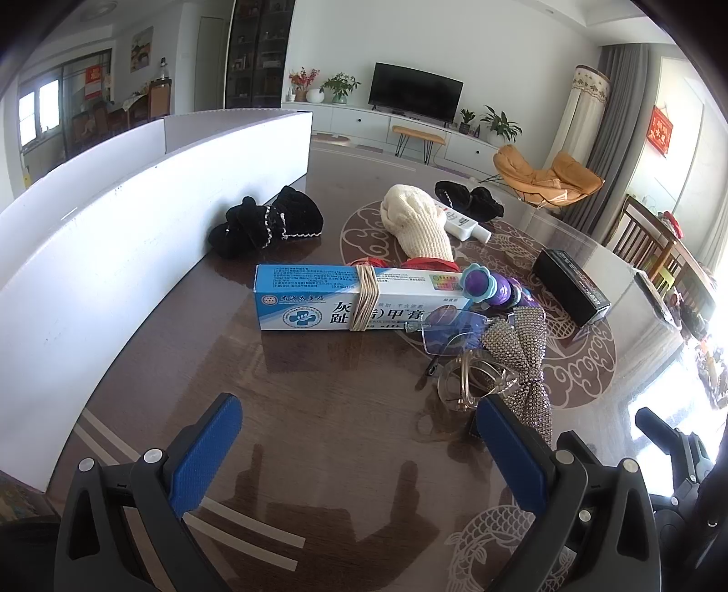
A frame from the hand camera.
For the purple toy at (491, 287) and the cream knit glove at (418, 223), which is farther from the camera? cream knit glove
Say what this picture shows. A gripper with blue pads reaches over a glossy brown table holding a blue and white box, hair accessories and other small items in a living room.
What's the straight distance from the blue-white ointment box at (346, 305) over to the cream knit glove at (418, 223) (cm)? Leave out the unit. 13.4
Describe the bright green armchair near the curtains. The armchair near the curtains is tan-orange rather than green.
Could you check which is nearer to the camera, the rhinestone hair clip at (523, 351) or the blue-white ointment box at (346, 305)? rhinestone hair clip
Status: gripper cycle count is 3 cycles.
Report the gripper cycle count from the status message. The gripper cycle count is 3 cycles.
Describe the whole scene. Small items, including a blue and white box, a cream knitted item, black fabric accessories and a sparkly bow, sit on a shiny dark table with a white panel along the left. Behind it is a bright living room with a television on a white cabinet, potted plants and grey curtains. Dark gripper fingers with blue pads show at the bottom of the view.
